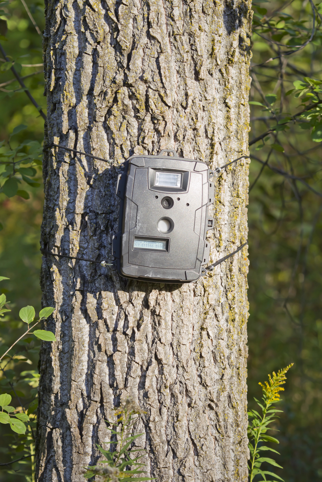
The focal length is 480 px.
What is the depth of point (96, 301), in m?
0.816
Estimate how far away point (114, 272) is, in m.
0.818
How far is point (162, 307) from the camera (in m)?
0.820
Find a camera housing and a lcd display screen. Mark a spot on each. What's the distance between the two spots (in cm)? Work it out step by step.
Camera housing: pixel (163, 218), depth ≈ 78.7 cm
Lcd display screen: pixel (150, 244), depth ≈ 78.9 cm
Difference in the image plane ≈ 4.7 cm
Depth difference = 78.9 - 78.7 = 0.2 cm
Distance = √(difference in the image plane² + depth difference²) = √(4.7² + 0.2²) = 4.7 cm
